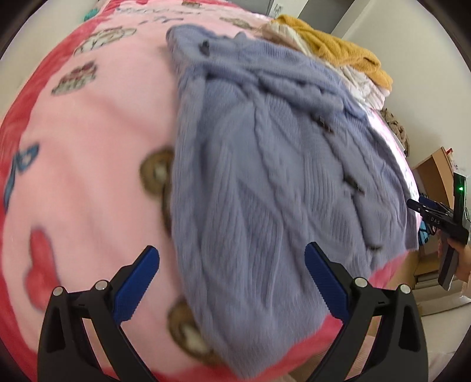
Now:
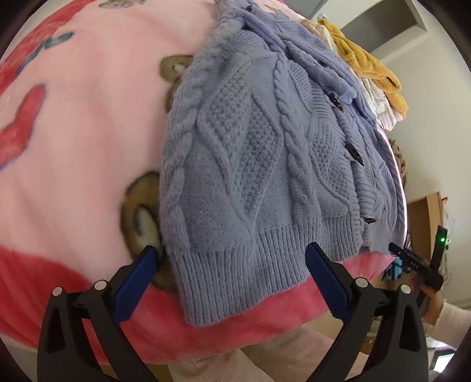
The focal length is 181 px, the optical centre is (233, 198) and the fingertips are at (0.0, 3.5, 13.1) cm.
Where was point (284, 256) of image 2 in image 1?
[300, 317]
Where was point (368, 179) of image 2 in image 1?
[371, 199]
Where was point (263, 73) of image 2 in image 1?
[245, 142]
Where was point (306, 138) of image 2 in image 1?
[304, 202]
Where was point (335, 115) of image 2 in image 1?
[328, 144]
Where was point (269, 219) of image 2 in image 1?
[282, 298]
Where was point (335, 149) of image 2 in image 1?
[333, 194]
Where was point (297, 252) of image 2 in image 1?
[310, 310]
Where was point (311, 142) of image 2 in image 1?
[310, 204]
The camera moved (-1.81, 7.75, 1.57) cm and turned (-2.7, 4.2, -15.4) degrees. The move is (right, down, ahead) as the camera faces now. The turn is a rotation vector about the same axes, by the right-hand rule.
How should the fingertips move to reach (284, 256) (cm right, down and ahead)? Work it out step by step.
Match in image 1: (300, 317)
Lens distortion: too large to triangulate
Depth by eye ≈ 13.6 cm
Right of the camera ≈ 4.0 cm
Down from the camera ≈ 4.7 cm
Offset = (right, down, depth) - fingertips = (4.0, 4.7, 13.6) - (0.0, 3.5, 13.1) = (4.0, 1.2, 0.5) cm
Is that point where the fingertips would close? maybe
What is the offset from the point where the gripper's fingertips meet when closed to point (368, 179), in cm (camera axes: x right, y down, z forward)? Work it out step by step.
Match in image 1: (371, 199)
Lens distortion: too large to triangulate
Depth by eye ≈ 24.0 cm
Right of the camera ≈ 22.6 cm
Down from the camera ≈ -3.1 cm
Offset = (right, down, depth) - fingertips = (22.6, -3.1, 24.0) - (0.0, 3.5, 13.1) = (22.6, -6.6, 10.9) cm
Is that point where the fingertips would close? no
